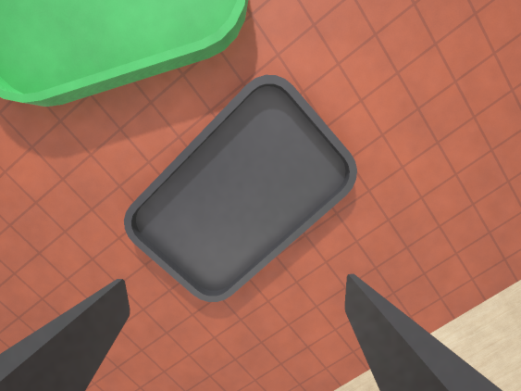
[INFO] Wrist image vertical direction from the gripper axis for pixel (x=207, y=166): up
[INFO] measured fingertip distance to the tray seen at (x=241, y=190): 6.5 inches
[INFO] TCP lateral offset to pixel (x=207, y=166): left by 1.7 inches
